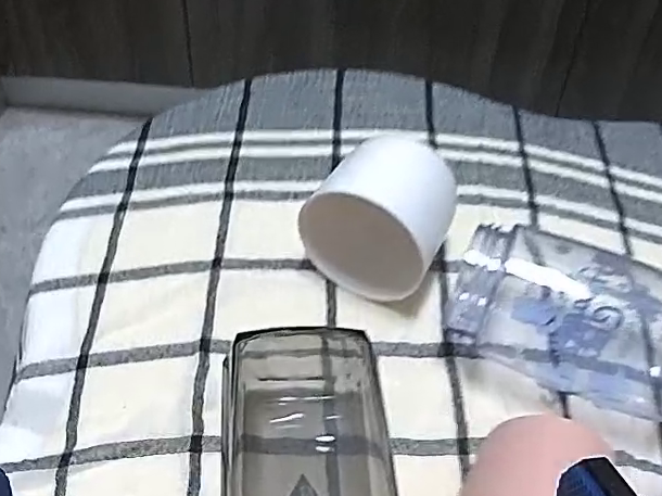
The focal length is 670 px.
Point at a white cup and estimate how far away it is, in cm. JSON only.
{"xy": [373, 227], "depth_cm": 30.3}
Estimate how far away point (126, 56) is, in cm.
104.4
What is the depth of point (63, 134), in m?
1.148
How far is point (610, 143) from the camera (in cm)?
41.9
